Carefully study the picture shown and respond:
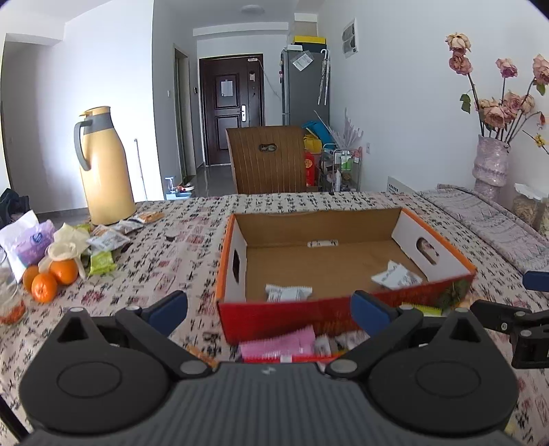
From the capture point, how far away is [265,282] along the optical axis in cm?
37.6

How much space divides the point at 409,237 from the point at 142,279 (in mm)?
469

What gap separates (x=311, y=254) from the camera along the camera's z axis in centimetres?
44.1

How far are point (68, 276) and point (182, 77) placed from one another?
408.2 centimetres

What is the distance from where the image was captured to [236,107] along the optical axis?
171.43 inches

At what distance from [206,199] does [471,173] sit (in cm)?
104.4

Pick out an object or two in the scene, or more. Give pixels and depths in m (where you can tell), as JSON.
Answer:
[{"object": "open box", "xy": [347, 305]}, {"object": "oranges", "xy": [51, 280], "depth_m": 0.309}, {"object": "pink wrapper", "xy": [278, 345], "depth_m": 0.229}]

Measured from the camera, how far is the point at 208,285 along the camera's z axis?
0.371 m

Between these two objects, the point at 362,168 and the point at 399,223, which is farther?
the point at 362,168

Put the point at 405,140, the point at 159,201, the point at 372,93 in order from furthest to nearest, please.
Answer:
the point at 372,93 → the point at 405,140 → the point at 159,201

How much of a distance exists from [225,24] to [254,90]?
4.600 feet

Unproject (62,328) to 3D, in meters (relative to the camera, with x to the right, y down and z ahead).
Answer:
(-0.073, 0.035, 0.063)

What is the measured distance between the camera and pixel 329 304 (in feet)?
0.786

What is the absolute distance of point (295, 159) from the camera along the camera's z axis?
4.160 ft

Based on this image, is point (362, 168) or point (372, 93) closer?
point (372, 93)

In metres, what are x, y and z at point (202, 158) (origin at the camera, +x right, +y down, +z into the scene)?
(-1.241, -1.309, 4.506)

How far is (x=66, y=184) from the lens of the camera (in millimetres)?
2534

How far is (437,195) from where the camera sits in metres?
0.700
